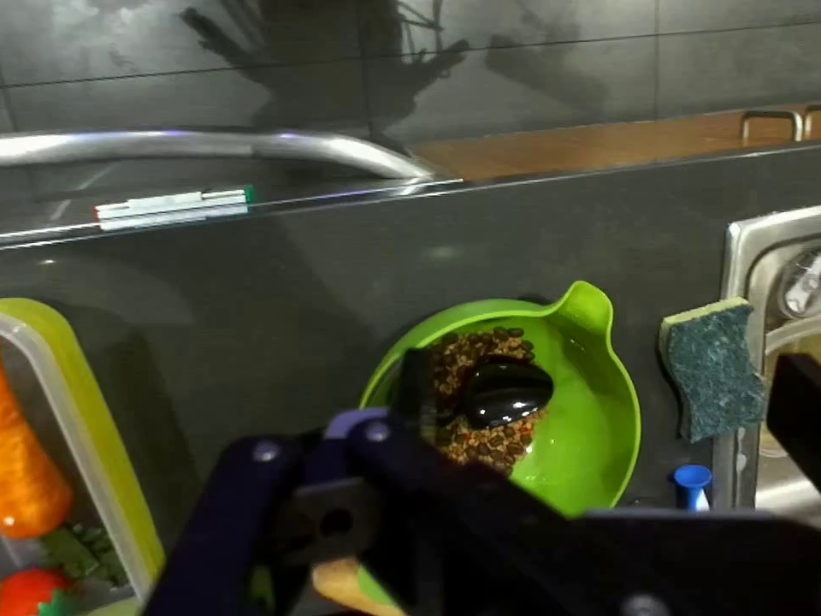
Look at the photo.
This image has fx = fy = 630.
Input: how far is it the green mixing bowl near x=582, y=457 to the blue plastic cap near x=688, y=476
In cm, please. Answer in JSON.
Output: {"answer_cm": 13.5}
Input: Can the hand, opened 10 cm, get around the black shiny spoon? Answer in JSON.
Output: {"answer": true}
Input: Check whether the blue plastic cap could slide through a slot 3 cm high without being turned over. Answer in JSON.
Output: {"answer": true}
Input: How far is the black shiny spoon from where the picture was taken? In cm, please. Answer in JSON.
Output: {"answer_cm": 43.6}
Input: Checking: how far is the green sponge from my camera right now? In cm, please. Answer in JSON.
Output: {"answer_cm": 49.1}
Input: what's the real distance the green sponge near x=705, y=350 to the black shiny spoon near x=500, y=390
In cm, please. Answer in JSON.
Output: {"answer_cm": 17.2}
